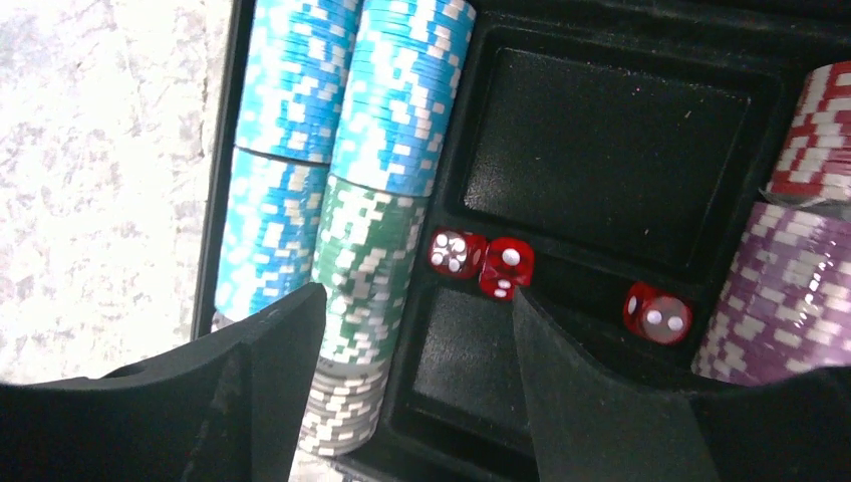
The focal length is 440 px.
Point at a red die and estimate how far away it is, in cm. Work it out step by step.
Location: (509, 258)
Edge pixels: (499, 298), (516, 239)
Span in pixels = sqrt((516 - 499)^2 + (298 - 239)^2) = 61 px
True span ≈ 2.4 cm
Depth = focal length * true span / span in pixels = 440 * 2.4 / 61 = 17.3 cm
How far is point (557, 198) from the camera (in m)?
0.17
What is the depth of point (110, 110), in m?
0.24
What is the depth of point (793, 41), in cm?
11.9
